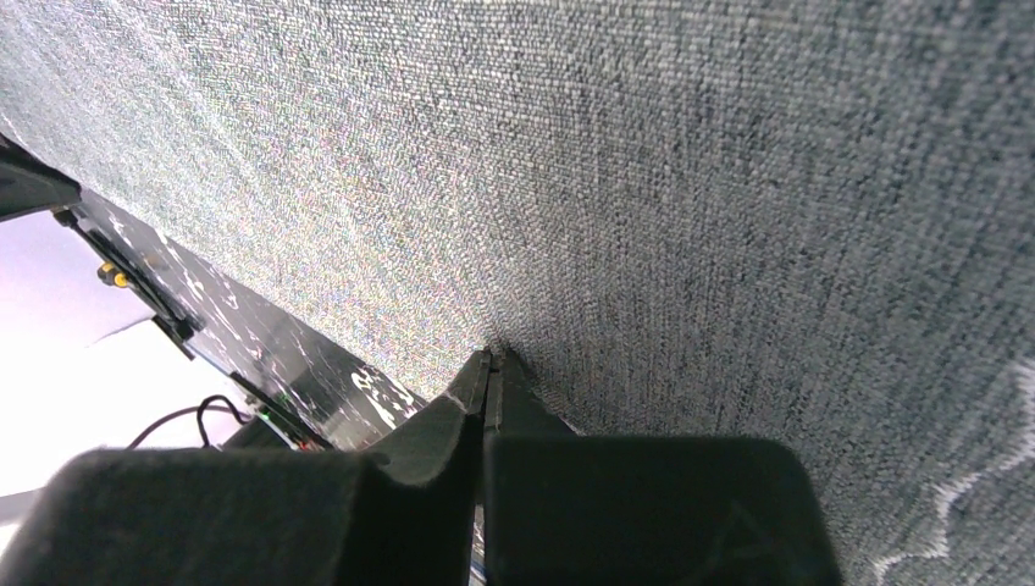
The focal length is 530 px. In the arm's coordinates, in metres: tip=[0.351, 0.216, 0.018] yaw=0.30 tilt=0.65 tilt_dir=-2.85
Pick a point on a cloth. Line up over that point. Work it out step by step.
Cloth: pixel (687, 195)
Spot straight below the gripper: (493, 357)
Error right in the picture: about 0.039 m
Error up in the picture: about 0.077 m
Picture right, in the arm's axes = (cos(yaw), sin(yaw)) = (cos(0.30), sin(0.30)) = (0.955, 0.296)
Picture up, in the arm's axes = (-sin(yaw), cos(yaw)) = (-0.296, 0.955)
Move = error right * picture right + error up * picture up = 0.039 * (0.955, 0.296) + 0.077 * (-0.296, 0.955) = (0.014, 0.085) m
New position = tip + move = (0.351, 0.216) + (0.014, 0.085) = (0.365, 0.301) m
Distance to move = sqrt(0.014^2 + 0.085^2) = 0.086 m
Lined up before the move (within 0.02 m)? 0.086 >= 0.02, so no
